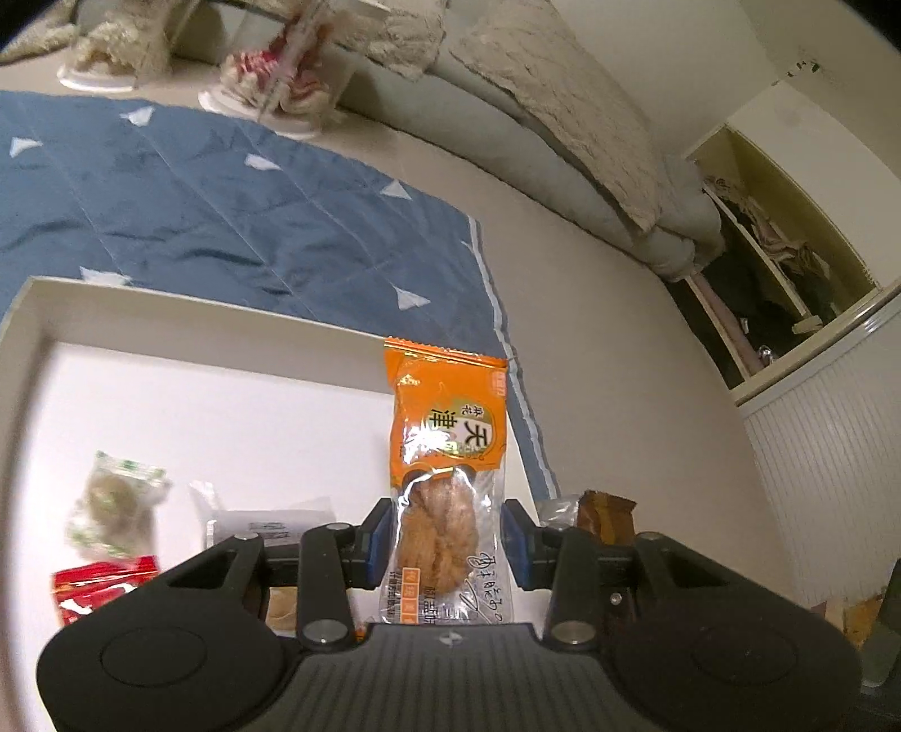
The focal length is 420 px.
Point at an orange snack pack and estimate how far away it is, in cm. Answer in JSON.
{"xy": [445, 572], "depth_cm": 13.0}
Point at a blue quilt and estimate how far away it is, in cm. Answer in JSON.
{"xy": [186, 201], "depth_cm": 26.9}
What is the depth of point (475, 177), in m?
0.73
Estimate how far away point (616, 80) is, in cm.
90.0
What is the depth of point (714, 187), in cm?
114.8
